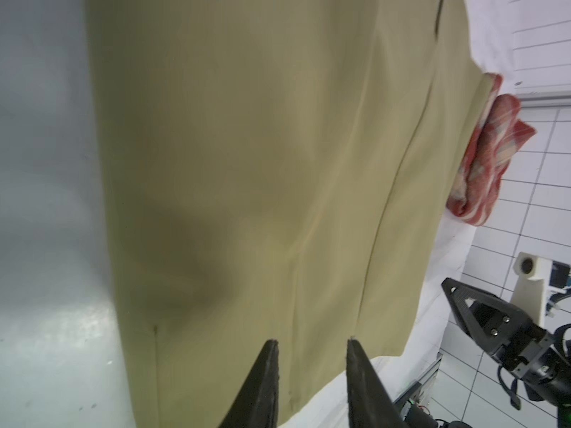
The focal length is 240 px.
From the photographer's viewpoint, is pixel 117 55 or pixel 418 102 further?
pixel 418 102

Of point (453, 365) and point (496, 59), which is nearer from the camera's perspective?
point (496, 59)

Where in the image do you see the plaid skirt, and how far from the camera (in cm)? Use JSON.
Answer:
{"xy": [484, 159], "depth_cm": 36.2}

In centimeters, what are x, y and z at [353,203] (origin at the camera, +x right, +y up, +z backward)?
(5.0, 0.7, -16.9)

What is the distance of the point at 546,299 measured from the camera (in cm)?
28.0

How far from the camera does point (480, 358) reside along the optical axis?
0.613 meters

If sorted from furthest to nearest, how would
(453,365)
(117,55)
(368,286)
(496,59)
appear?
(453,365) > (496,59) > (368,286) > (117,55)

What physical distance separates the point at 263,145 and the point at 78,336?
0.357 feet

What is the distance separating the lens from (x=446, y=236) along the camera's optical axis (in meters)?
0.461

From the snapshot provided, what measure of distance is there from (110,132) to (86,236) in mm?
39

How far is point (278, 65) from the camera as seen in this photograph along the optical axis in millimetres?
105

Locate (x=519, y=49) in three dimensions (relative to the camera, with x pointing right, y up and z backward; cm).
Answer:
(50.8, 33.5, -47.8)

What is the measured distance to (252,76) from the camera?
102 mm

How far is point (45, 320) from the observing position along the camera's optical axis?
0.327ft

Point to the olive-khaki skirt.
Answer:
(268,167)

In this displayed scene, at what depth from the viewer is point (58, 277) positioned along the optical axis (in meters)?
0.099

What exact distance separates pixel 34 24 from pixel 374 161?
0.168 m

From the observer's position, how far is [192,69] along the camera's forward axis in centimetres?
9.4

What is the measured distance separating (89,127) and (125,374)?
0.350ft
